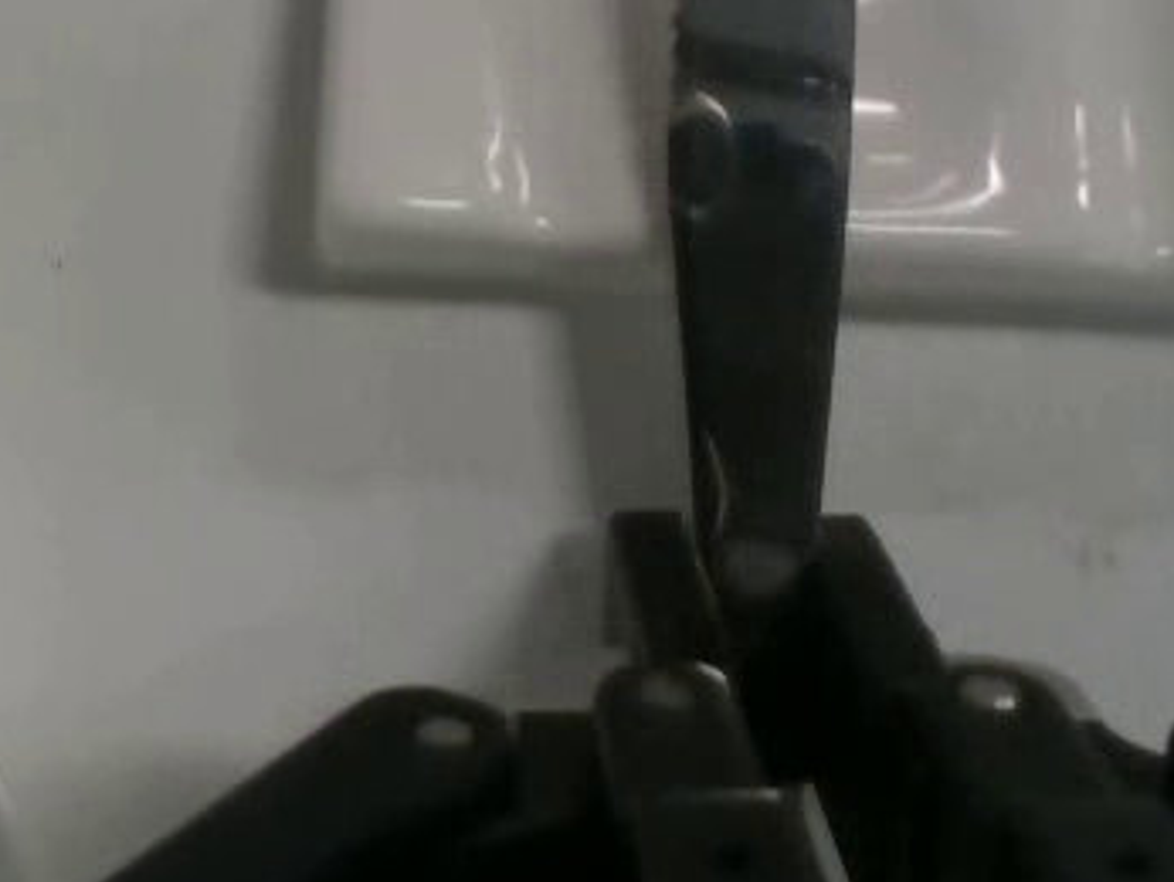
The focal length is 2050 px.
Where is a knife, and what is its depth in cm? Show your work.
Location: (744, 279)
Endpoints: (677, 38), (853, 46)
Apparent size = √((853 − 677)² + (46 − 38)²) = 176 px
Physical size ≈ 1.5 cm
Depth = focal length × physical size / apparent size = 2050 × 1.5 / 176 = 17.5 cm
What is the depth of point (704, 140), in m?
0.18
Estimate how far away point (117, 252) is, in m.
0.21
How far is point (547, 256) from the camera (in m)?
0.20
